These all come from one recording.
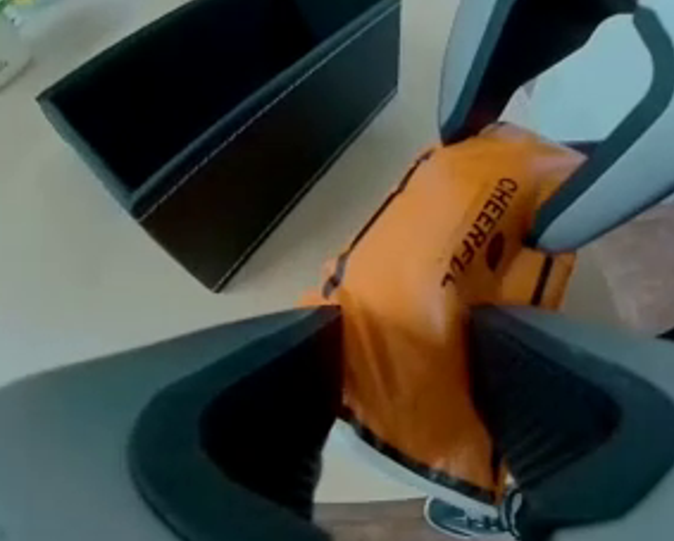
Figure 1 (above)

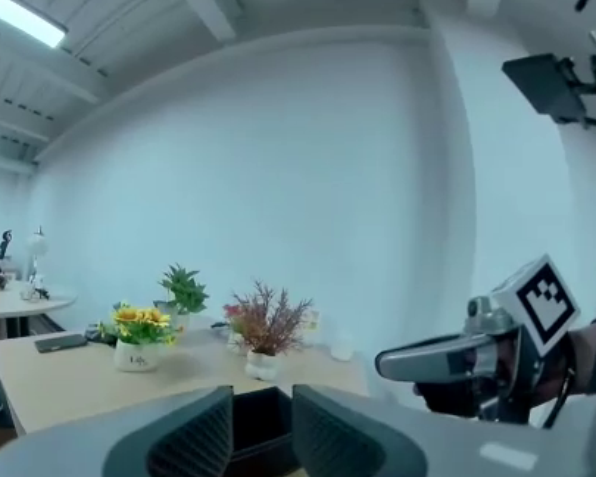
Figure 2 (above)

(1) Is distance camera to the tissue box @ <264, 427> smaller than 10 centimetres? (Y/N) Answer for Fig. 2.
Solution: N
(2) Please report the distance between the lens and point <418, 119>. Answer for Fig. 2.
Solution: I'd say 105.2 centimetres.
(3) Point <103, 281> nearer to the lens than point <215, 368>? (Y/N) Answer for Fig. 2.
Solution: N
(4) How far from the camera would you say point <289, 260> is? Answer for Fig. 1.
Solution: About 22.1 centimetres from the camera.
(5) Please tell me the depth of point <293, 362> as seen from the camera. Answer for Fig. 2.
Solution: Looks like 70.0 centimetres.
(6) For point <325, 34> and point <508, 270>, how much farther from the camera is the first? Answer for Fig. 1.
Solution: Point <325, 34> sits 12.9 centimetres further back.
